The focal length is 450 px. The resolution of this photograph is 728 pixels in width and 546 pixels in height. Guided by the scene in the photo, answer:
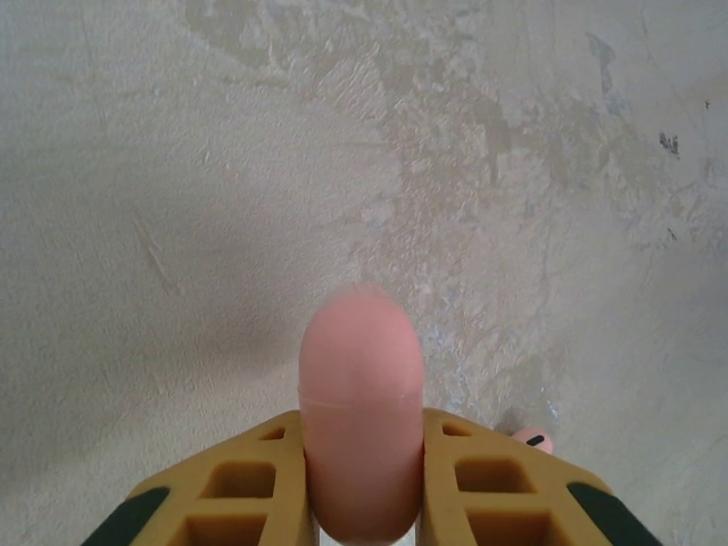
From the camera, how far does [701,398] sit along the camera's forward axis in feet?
0.948

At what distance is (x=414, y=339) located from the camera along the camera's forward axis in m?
0.077

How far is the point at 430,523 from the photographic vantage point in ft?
0.203

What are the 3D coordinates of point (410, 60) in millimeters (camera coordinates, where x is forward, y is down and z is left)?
(194, -92, -22)

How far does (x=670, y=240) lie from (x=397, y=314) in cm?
30.8

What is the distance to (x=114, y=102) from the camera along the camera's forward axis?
126 millimetres

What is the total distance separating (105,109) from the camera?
12.5cm

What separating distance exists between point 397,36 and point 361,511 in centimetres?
18.5

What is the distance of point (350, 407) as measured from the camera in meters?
0.068

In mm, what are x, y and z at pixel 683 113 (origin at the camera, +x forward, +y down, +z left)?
(351, -126, -259)

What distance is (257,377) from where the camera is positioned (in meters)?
0.136

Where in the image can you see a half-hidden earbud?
(532,440)

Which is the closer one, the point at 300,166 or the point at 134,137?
the point at 134,137

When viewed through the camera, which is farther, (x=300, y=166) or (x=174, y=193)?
(x=300, y=166)

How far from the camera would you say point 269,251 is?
0.144 m

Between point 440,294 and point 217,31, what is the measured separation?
12.5 cm

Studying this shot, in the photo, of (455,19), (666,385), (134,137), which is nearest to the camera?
(134,137)

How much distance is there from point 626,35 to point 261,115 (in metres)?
0.303
